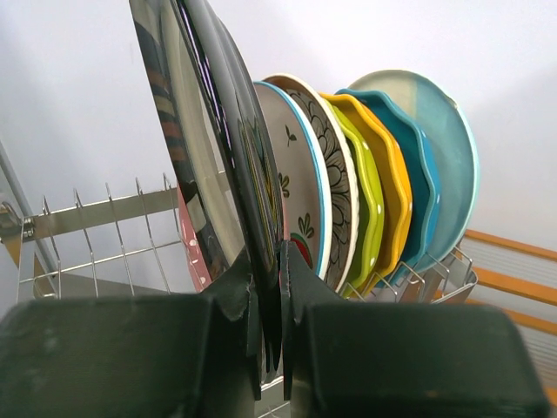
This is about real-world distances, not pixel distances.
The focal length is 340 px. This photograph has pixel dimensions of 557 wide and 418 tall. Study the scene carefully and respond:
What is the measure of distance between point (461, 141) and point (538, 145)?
0.258 metres

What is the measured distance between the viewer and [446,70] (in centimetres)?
41.1

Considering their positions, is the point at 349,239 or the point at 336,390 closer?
the point at 336,390

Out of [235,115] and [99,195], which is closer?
[235,115]

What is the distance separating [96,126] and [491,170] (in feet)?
1.886

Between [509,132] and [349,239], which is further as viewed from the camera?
[509,132]

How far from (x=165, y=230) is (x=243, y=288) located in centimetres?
56.1

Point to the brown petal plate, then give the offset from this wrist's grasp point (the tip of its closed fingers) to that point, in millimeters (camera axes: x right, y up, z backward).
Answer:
[338,188], offset (41, 31, -74)

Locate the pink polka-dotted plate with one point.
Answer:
[193, 253]

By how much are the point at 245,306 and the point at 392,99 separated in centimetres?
29.8

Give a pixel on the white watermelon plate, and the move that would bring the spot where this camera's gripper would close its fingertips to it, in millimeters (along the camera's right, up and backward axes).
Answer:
(300, 188), offset (18, 33, -101)

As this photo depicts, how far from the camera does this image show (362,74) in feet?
1.405

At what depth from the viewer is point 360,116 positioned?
0.272m

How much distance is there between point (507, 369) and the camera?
30 mm

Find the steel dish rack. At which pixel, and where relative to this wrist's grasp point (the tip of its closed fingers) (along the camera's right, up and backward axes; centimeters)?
(104, 213), offset (-17.6, 1.3, -19.8)

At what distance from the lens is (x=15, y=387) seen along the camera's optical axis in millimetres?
29

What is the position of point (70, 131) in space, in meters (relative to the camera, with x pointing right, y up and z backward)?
(-0.324, 0.118, -0.522)

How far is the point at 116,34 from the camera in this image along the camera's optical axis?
0.435 m

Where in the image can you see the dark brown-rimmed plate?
[222,165]

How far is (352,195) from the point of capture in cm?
21.8

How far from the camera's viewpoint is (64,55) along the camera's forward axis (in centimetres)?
45.6

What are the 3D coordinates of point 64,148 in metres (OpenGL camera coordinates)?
(-0.344, 0.096, -0.540)
